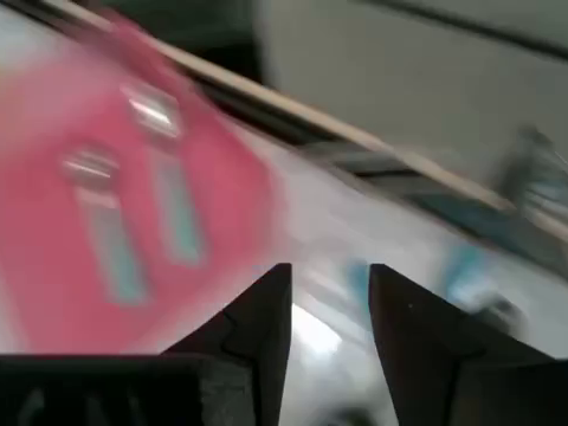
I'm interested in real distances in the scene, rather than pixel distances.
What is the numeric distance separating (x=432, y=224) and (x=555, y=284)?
98 millimetres

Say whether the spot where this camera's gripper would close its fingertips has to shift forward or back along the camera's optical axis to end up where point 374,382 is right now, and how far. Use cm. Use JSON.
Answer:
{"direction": "forward", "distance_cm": 15.1}

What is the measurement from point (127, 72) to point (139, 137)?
8.0 cm

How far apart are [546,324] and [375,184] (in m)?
0.161

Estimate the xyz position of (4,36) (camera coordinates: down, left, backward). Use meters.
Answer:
(-0.204, 0.323, -0.449)

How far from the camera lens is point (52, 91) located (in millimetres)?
365

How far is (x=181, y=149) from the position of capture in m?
0.357

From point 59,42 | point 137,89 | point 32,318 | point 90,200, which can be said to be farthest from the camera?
point 59,42

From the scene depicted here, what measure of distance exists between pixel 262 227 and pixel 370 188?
0.317 feet

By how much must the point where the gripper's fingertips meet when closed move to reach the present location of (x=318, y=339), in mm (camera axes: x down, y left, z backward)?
(72, -12, -167)

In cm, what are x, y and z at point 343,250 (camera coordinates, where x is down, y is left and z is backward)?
(3.0, -4.8, -30.3)

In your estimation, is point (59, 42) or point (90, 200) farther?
point (59, 42)

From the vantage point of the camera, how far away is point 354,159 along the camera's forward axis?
33.0 centimetres

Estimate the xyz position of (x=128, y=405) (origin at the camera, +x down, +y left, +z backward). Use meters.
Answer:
(0.018, 0.014, -0.035)

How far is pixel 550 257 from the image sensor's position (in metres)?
0.277

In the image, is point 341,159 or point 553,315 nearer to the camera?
point 553,315

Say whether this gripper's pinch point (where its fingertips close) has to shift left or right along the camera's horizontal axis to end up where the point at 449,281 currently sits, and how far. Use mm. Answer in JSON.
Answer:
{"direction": "right", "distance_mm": 110}

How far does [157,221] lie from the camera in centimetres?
32.3

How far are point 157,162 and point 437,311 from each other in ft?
1.043

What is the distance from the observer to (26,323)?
29.9 cm

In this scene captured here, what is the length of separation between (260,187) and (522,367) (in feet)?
0.946

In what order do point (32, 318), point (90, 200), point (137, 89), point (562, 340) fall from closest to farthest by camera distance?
point (562, 340)
point (32, 318)
point (90, 200)
point (137, 89)

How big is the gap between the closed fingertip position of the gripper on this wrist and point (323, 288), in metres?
0.187

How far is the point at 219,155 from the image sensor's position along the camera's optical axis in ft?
1.135

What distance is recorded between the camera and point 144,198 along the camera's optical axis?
1.101 feet

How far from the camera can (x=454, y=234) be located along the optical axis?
0.296 meters

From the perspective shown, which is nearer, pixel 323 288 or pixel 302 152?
pixel 323 288
